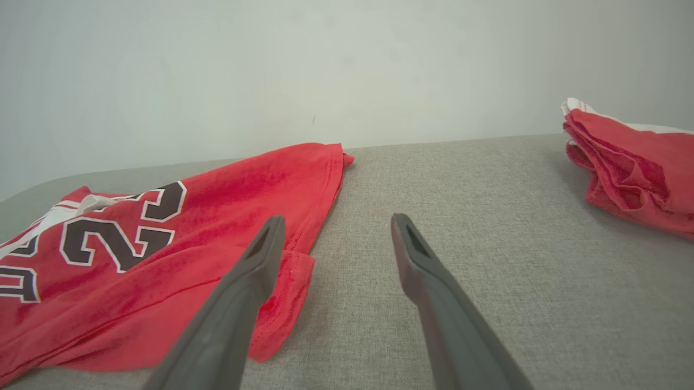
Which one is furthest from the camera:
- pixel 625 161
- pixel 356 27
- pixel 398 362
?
pixel 356 27

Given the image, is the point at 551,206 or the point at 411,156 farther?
the point at 411,156

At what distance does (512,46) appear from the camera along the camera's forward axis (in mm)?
427

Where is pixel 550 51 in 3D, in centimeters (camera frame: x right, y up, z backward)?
(33.5, 27.3, -42.4)

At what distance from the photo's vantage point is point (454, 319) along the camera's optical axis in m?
0.07

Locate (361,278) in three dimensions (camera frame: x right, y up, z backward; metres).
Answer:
(0.009, -0.045, -0.189)

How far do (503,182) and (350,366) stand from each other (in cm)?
22.6

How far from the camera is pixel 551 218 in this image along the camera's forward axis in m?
0.21

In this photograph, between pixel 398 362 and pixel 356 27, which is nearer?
pixel 398 362

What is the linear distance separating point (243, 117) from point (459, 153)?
0.43m

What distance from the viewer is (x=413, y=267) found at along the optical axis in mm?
84

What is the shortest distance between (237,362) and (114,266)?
22.4 cm

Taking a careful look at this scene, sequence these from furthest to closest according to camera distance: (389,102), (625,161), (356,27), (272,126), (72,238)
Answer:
(272,126) > (389,102) > (356,27) > (72,238) > (625,161)

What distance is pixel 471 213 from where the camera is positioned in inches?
9.00

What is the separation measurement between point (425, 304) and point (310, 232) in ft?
0.50

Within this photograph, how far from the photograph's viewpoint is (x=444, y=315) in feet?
0.22

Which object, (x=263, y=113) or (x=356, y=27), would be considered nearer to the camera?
(x=356, y=27)

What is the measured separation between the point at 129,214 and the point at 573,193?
15.70 inches

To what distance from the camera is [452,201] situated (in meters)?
0.24

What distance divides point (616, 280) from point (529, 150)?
0.656 ft

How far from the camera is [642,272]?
0.17 meters

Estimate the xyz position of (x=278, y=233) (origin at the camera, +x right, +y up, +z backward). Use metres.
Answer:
(-0.026, -0.007, -0.100)

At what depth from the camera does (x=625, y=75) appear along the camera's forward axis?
1.400 feet
